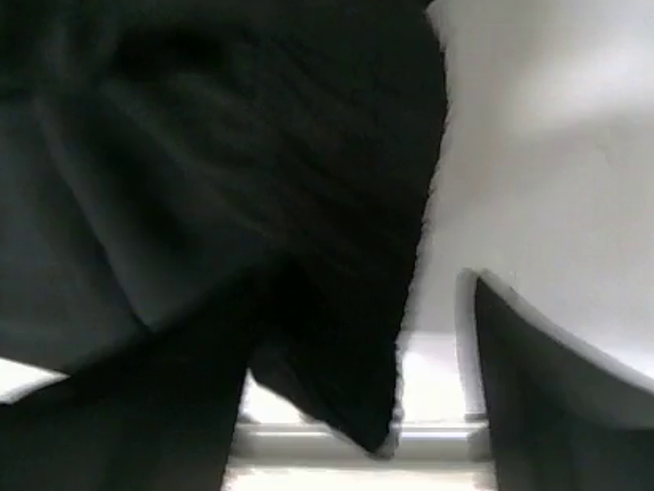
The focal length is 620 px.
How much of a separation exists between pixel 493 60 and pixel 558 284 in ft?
0.210

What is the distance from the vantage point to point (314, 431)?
0.236 meters

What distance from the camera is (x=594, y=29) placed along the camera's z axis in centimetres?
11.6

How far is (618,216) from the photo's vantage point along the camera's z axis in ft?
0.461

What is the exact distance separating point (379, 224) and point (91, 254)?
0.305 ft

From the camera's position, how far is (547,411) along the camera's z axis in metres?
0.078

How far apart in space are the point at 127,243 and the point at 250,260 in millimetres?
37

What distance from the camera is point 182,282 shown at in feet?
0.612

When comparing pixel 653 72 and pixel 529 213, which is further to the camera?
pixel 529 213

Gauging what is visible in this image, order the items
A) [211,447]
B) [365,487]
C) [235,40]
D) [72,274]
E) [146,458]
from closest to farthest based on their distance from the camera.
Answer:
1. [146,458]
2. [211,447]
3. [235,40]
4. [72,274]
5. [365,487]

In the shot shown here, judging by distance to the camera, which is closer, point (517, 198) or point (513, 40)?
point (513, 40)

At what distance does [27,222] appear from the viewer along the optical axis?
197 millimetres

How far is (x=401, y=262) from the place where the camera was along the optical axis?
0.159 m

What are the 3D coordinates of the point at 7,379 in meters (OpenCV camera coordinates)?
(-0.136, 0.057, 0.281)

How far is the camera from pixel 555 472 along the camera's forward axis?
0.075 m

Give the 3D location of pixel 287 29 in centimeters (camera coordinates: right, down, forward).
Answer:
(-0.8, -4.6, 13.1)

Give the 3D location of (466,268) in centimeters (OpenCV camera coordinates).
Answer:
(3.8, 0.6, 16.5)

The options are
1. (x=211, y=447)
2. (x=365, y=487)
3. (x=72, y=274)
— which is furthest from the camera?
(x=365, y=487)

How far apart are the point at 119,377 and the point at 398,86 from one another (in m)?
0.082

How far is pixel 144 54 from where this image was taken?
146 millimetres

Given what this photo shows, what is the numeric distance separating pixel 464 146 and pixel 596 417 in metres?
0.088

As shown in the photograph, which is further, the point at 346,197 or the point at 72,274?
the point at 72,274

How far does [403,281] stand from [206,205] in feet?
0.184
